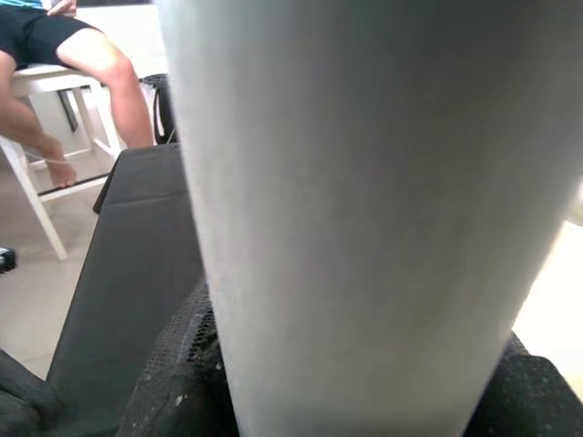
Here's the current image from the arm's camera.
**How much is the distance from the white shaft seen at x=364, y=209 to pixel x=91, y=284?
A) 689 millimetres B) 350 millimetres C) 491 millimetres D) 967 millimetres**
B) 350 millimetres

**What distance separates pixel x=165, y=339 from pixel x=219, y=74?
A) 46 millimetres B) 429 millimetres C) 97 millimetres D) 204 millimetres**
A) 46 millimetres

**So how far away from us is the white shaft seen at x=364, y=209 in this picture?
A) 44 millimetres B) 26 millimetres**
A) 44 millimetres

